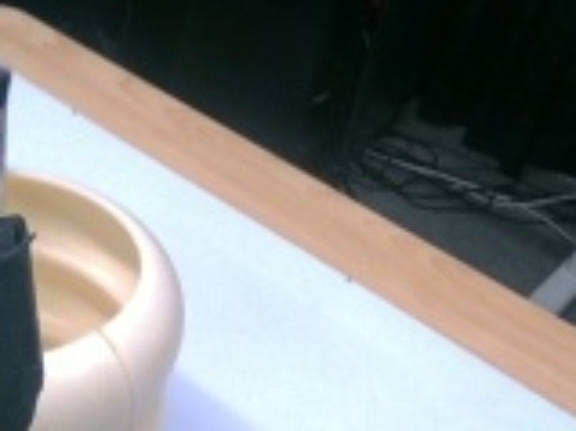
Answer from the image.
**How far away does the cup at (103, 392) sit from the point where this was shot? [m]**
0.182 m

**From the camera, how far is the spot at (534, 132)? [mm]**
2081 mm

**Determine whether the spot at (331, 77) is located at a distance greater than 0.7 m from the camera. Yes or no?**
Yes

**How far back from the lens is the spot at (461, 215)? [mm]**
1973 mm

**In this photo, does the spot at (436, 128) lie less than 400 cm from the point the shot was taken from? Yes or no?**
Yes

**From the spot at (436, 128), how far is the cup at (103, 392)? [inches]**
85.0 in

